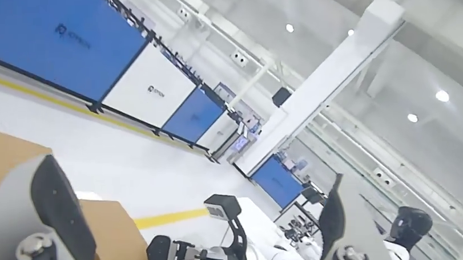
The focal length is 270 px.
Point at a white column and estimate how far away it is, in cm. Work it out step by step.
Location: (339, 60)
Endpoints: (308, 76), (332, 98)
Span in the image = √((332 - 308)² + (98 - 76)²) = 33 px
Real span ≈ 80.2 cm
Depth = focal length × real span / span in the image = 270 × 80.2 / 33 = 656.2 cm
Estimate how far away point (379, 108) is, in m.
7.204
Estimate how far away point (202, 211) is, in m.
3.488
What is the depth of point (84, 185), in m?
2.049
